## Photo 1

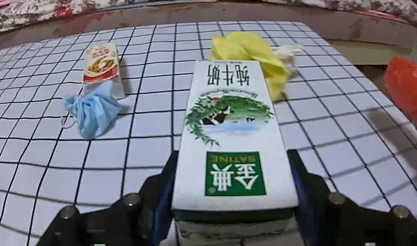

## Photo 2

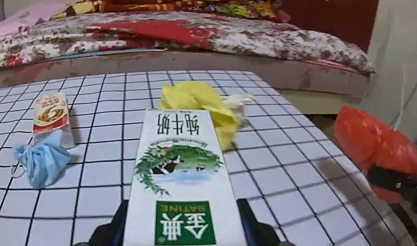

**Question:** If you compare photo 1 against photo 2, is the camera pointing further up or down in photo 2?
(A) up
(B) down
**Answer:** A

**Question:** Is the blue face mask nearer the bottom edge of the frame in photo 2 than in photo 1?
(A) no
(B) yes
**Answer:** B

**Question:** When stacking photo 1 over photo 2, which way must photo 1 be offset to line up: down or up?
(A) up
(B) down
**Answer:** B

